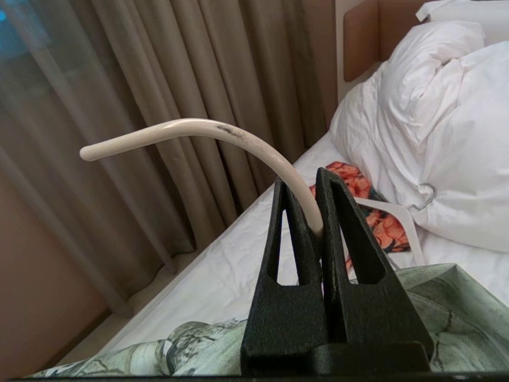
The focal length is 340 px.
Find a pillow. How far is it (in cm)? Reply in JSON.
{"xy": [486, 126], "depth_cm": 85.9}
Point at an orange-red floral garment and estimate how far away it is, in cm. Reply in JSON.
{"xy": [385, 226], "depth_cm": 102.4}
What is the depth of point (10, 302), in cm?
138.3
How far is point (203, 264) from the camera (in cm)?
108.0
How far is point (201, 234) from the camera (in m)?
1.871
